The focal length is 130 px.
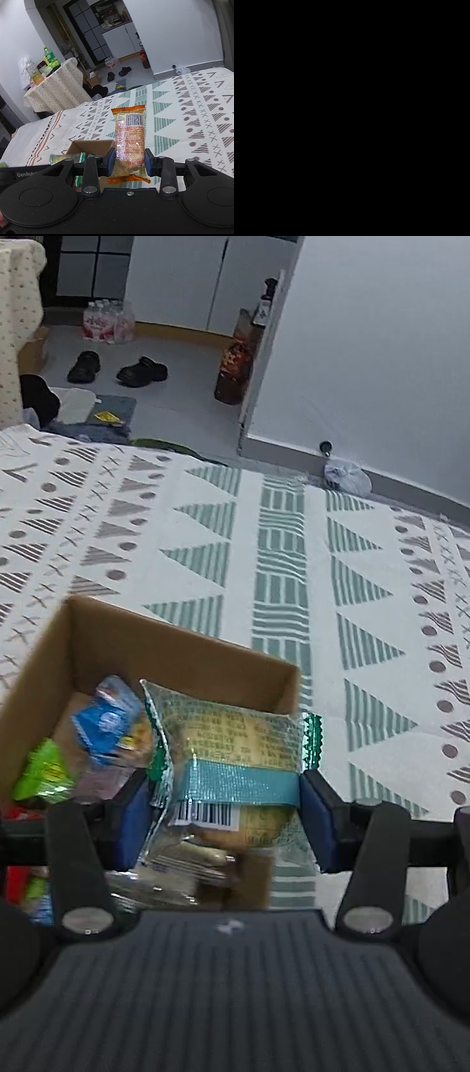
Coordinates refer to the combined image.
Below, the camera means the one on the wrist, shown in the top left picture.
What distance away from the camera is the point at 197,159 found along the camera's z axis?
0.882 feet

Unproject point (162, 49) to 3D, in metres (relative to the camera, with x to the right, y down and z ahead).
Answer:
(0.488, -0.744, 1.279)

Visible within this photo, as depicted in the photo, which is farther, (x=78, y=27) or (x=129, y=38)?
(x=78, y=27)

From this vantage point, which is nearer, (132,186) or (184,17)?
(132,186)

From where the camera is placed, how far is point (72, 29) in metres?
2.708

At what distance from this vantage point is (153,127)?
1.368 feet

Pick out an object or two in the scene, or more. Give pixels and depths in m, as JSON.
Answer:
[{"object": "orange-ended bread packet", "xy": [130, 137], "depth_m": 0.144}]

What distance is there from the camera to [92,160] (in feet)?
0.297

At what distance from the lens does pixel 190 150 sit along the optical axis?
0.296 meters

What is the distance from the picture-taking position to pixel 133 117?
157 mm

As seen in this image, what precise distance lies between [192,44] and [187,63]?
0.236m

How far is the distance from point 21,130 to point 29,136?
0.362 meters

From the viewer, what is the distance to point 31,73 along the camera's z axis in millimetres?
834

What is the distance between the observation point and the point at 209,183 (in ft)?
0.164

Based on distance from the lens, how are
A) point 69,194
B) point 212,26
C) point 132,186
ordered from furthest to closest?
point 212,26 > point 132,186 > point 69,194

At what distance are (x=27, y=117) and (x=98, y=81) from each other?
1.246m

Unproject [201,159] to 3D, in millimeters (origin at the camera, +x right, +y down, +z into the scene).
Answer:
(199, 101, 262)

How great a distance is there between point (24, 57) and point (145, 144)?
2.066 metres
